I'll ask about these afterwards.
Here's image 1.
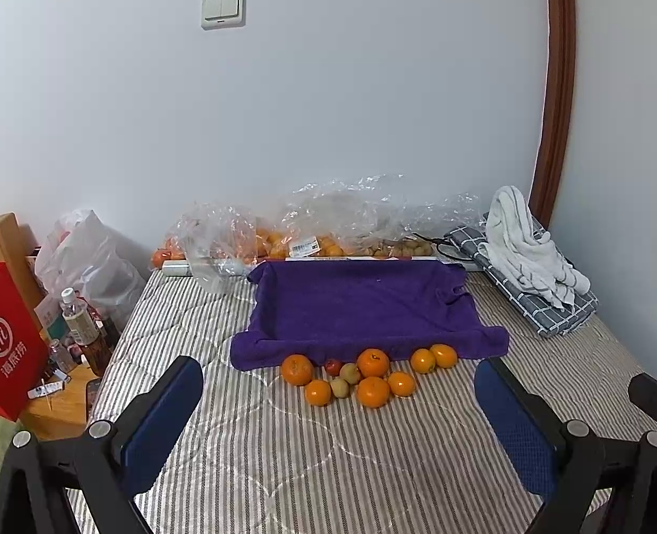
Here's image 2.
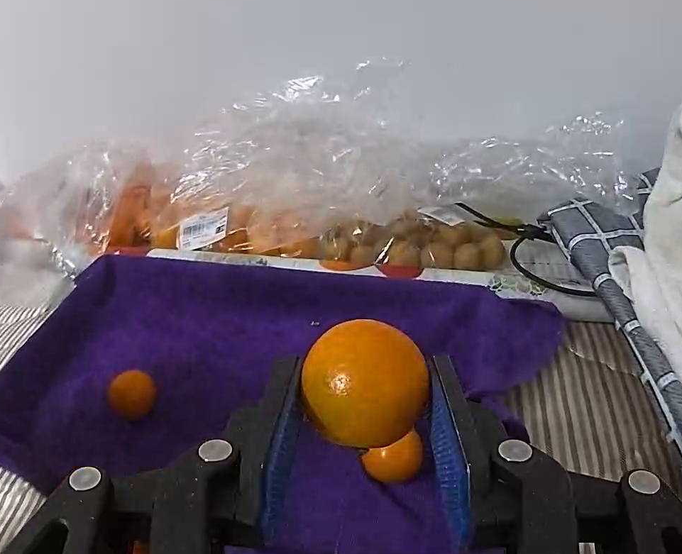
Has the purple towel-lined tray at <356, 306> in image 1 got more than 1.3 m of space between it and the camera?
No
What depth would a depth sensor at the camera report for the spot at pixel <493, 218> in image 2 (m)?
The spot at pixel <493, 218> in image 2 sits about 0.38 m away.
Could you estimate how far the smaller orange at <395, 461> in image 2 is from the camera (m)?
0.20 m, roughly.
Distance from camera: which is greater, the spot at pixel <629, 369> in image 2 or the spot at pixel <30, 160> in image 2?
Looks like the spot at pixel <30, 160> in image 2.
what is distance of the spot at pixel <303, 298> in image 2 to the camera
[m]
Estimated at 0.32 m.
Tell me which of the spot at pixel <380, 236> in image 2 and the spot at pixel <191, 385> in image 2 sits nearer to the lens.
That would be the spot at pixel <191, 385> in image 2.
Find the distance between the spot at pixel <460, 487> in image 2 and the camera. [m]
It's about 0.07 m away.
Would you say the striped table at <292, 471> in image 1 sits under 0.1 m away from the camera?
No
